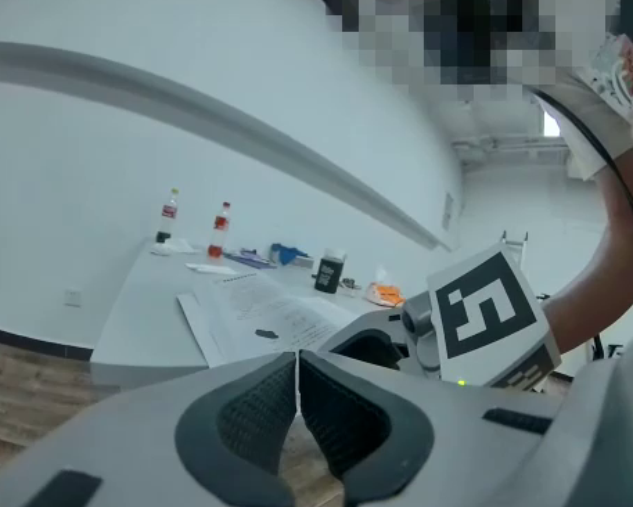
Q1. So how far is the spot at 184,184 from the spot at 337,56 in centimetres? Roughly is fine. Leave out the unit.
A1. 144

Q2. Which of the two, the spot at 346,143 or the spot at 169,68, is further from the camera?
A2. spot at 346,143

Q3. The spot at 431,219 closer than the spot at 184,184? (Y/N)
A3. N

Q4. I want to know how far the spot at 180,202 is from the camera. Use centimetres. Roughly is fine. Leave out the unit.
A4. 94

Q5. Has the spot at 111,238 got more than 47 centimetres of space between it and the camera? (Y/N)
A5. Y

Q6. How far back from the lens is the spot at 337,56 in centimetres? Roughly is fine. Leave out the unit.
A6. 122

